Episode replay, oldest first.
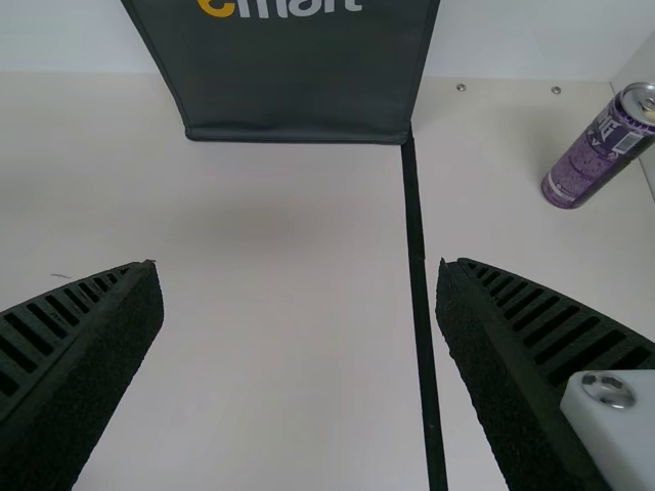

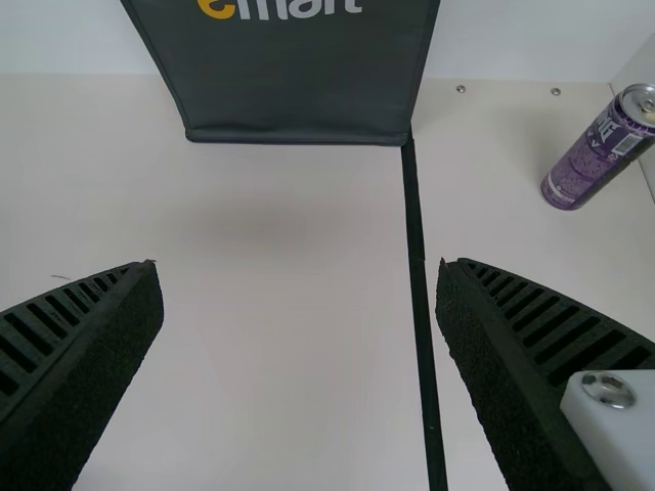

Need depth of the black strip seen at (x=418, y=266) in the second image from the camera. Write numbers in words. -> Four hundred sixty-four millimetres.
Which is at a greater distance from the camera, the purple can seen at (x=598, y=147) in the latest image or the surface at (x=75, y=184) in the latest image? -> The surface at (x=75, y=184) in the latest image.
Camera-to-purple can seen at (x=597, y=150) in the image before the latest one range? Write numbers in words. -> Four hundred ten millimetres.
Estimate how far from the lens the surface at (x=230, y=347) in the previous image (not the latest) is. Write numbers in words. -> Four hundred twenty millimetres.
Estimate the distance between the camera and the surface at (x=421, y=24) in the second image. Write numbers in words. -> Three hundred eighty-eight millimetres.
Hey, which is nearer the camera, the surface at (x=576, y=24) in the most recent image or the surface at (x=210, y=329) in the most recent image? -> The surface at (x=210, y=329) in the most recent image.
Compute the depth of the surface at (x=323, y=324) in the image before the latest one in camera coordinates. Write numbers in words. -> Four hundred thirty-two millimetres.
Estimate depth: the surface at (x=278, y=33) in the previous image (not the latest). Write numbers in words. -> Three hundred eighty-five millimetres.
